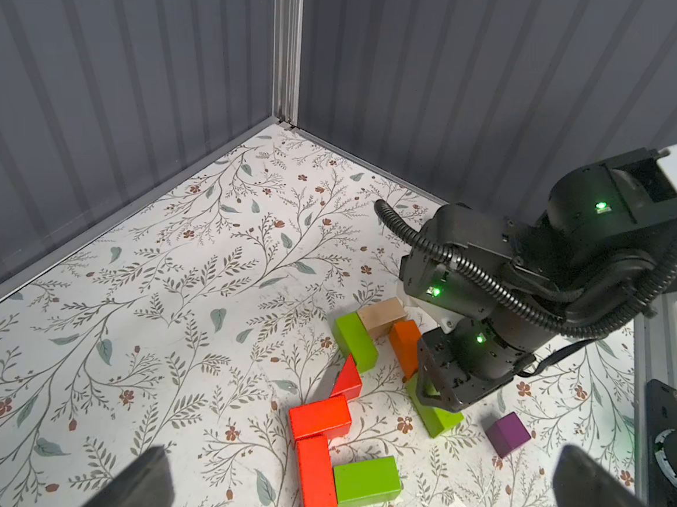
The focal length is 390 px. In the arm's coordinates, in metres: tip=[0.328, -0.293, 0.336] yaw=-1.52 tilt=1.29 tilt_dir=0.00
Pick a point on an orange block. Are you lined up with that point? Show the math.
Orange block: at (316, 472)
Where the gripper would land if lowered vertically: below the image
Offset right in the image ≈ 0.005 m
Offset up in the image ≈ 0.091 m
Image right, in the arm's axes = (cos(yaw), sin(yaw)) = (cos(-1.52), sin(-1.52)) = (0.051, -0.999)
Image up, in the arm's axes = (-sin(yaw), cos(yaw)) = (0.999, 0.051)
Move = offset right × image right + offset up × image up = 0.005 × (0.051, -0.999) + 0.091 × (0.999, 0.051) = (0.091, 0.000) m
New position = tip + move = (0.328, -0.293) + (0.091, 0.000) = (0.419, -0.293) m
Length of the move = √(0.091² + 0.000²) = 0.091 m
Lined up (within 0.02 m)? 0.091 ≥ 0.02, so no
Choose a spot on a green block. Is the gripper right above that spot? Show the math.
Green block: at (367, 482)
Where the gripper would land if lowered vertically: below the image
Offset right in the image ≈ 0.051 m
Offset up in the image ≈ 0.086 m
Image right, in the arm's axes = (cos(yaw), sin(yaw)) = (cos(-1.52), sin(-1.52)) = (0.051, -0.999)
Image up, in the arm's axes = (-sin(yaw), cos(yaw)) = (0.999, 0.051)
Move = offset right × image right + offset up × image up = 0.051 × (0.051, -0.999) + 0.086 × (0.999, 0.051) = (0.089, -0.047) m
New position = tip + move = (0.328, -0.293) + (0.089, -0.047) = (0.417, -0.340) m
Length of the move = √(0.089² + (-0.047)²) = 0.101 m
Lined up (within 0.02 m)? 0.101 ≥ 0.02, so no
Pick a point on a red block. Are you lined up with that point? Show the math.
Red block: at (347, 387)
Where the gripper would land if lowered vertically: below the image
Offset right in the image ≈ 0.032 m
Offset up in the image ≈ 0.171 m
Image right, in the arm's axes = (cos(yaw), sin(yaw)) = (cos(-1.52), sin(-1.52)) = (0.051, -0.999)
Image up, in the arm's axes = (-sin(yaw), cos(yaw)) = (0.999, 0.051)
Move = offset right × image right + offset up × image up = 0.032 × (0.051, -0.999) + 0.171 × (0.999, 0.051) = (0.172, -0.023) m
New position = tip + move = (0.328, -0.293) + (0.172, -0.023) = (0.500, -0.316) m
Length of the move = √(0.172² + (-0.023)²) = 0.174 m
Lined up (within 0.02 m)? 0.174 ≥ 0.02, so no
